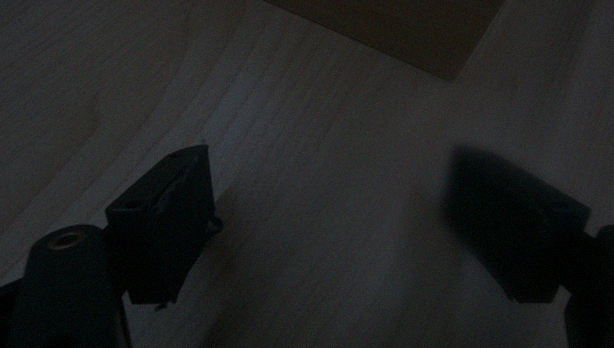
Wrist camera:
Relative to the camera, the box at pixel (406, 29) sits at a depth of 11.7 cm.
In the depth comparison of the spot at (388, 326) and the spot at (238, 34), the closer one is the spot at (388, 326).
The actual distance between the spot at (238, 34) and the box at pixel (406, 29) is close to 7.0 cm.
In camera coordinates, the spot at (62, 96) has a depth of 12.1 cm.
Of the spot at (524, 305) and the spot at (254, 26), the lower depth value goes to the spot at (524, 305).
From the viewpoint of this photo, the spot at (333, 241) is 9.8 cm away.
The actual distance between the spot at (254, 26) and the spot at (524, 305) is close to 14.2 cm.
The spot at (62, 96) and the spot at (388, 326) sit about 14.2 cm from each other.
